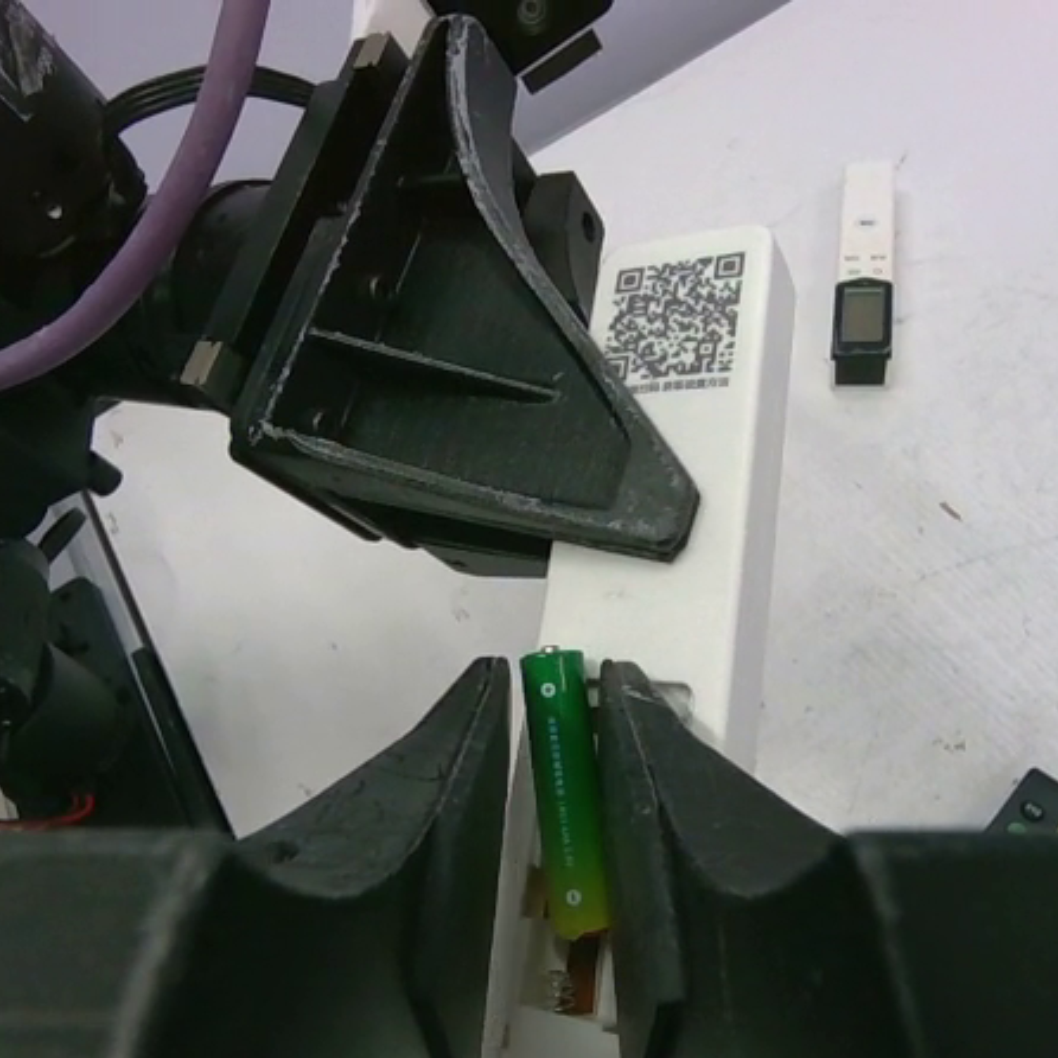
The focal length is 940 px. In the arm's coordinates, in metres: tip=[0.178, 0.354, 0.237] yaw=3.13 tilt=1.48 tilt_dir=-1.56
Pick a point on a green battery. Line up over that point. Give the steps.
Green battery: pixel (565, 781)
Where the gripper would land: (550, 683)
Offset right in the image ≈ 0.003 m
Offset up in the image ≈ -0.018 m
Image right, in the arm's axes = (cos(yaw), sin(yaw)) = (cos(3.13), sin(3.13)) = (-1.000, 0.012)
Image up, in the arm's axes = (-sin(yaw), cos(yaw)) = (-0.012, -1.000)
Move = offset right × image right + offset up × image up = 0.003 × (-1.000, 0.012) + (-0.018) × (-0.012, -1.000) = (-0.003, 0.018) m
Target = tip + move = (0.178, 0.354) + (-0.003, 0.018) = (0.175, 0.372) m
Length of the move = √((-0.003)² + 0.018²) = 0.018 m
Already lined up (within 0.02 m)? 0.018 < 0.02, so yes
